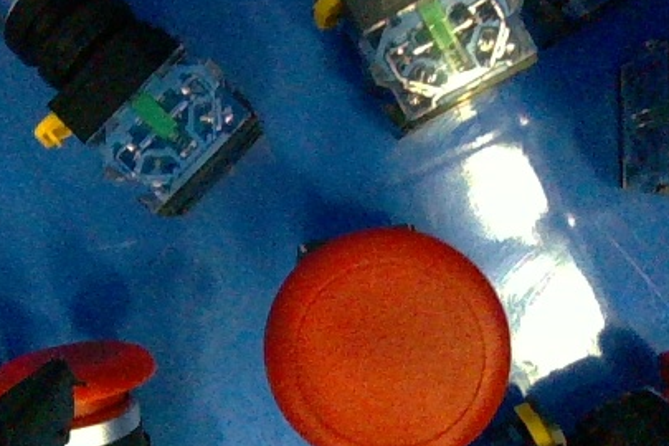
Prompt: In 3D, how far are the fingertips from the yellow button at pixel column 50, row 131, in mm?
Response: 95mm

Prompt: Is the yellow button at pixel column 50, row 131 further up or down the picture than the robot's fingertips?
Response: up

